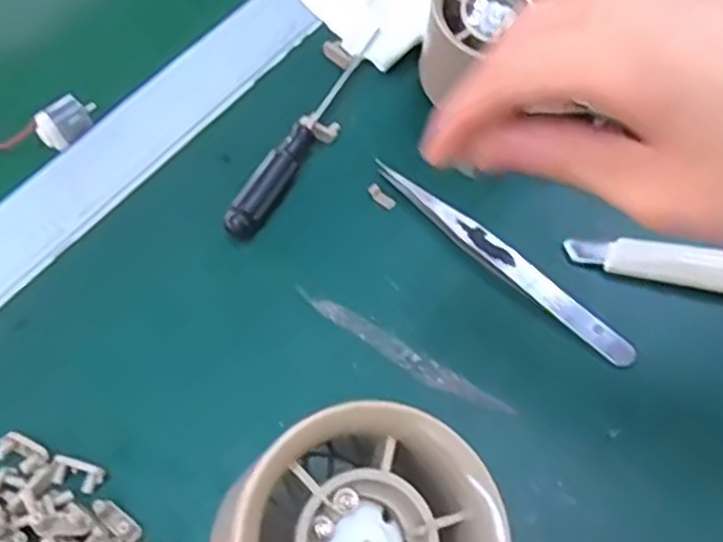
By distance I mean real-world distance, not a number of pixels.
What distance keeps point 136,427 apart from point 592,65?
0.199m

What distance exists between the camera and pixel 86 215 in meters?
0.333

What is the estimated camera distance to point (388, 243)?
0.317m

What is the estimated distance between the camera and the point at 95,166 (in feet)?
1.129

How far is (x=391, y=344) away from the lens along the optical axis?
29.2 centimetres

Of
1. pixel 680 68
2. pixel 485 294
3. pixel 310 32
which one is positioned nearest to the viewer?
pixel 680 68

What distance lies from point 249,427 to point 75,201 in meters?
0.136

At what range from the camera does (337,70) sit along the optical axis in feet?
1.231

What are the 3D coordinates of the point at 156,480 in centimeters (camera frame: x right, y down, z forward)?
(-7.3, 7.4, 26.7)

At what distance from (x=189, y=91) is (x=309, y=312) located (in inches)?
5.58

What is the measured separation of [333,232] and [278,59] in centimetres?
11.5

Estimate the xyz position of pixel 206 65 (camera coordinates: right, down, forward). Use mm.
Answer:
(-79, -104, 382)

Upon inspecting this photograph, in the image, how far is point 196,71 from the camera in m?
0.379

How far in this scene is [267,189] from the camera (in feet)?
1.061

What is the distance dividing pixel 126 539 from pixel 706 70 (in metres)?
0.226

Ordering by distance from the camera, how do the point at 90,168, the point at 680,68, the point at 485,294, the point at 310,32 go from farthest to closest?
1. the point at 310,32
2. the point at 90,168
3. the point at 485,294
4. the point at 680,68

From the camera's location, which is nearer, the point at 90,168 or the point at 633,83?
the point at 633,83

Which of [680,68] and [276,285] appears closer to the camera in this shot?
[680,68]

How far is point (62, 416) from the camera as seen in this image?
284 millimetres

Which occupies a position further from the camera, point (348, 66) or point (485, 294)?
point (348, 66)

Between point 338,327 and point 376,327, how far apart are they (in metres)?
0.015

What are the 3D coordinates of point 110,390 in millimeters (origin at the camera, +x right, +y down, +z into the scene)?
(-95, 46, 287)

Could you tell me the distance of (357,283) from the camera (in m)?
0.309
